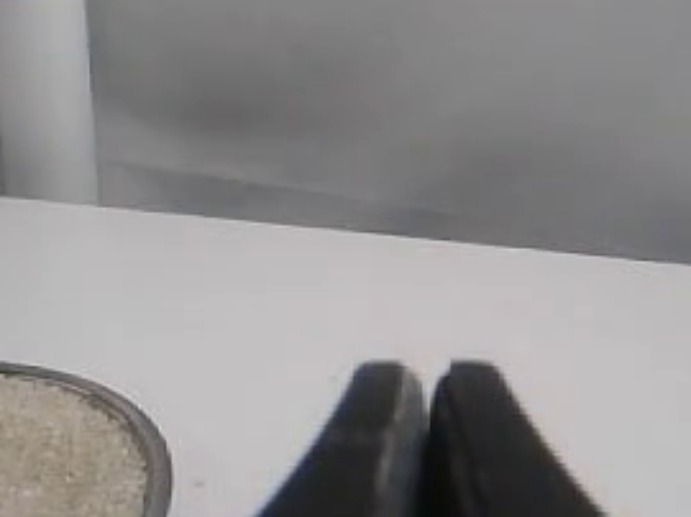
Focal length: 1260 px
<question>depth check: the plate near (152,472) vs the surface at (139,369), which is farther</question>
<answer>the surface at (139,369)</answer>
<question>Straight-line distance, the plate near (152,472) to the surface at (139,369)?</question>
<answer>15.1 cm</answer>
<question>Roughly how much farther back than the surface at (474,323) is the surface at (646,154)?</question>
<answer>16.5 cm</answer>
<question>Tell me the distance between the surface at (208,433) and the surface at (42,318).</question>
<answer>15.7 cm</answer>
<question>Between the surface at (454,49) and the surface at (208,433), which is at greater depth?</question>
<answer>the surface at (454,49)</answer>
<question>I'd like the distance from the camera to the surface at (42,318).</question>
<answer>67.9 cm</answer>
<question>Does the surface at (208,472) fall at a range of less than 29 cm from the camera? Return a boolean.</question>
<answer>false</answer>
<question>How long would a straight line from the surface at (474,323) to the surface at (208,472) be?</question>
<answer>17.9 cm</answer>
